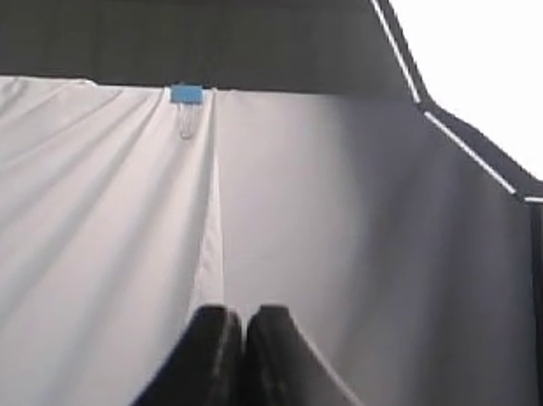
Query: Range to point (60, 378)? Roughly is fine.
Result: ~1.30 meters
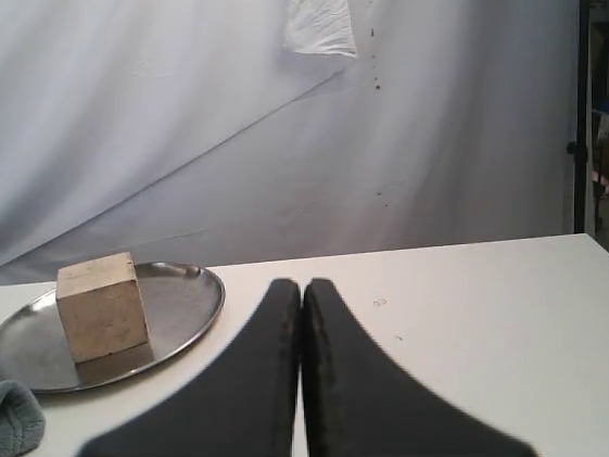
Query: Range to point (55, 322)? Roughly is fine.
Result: ~0.65 meters
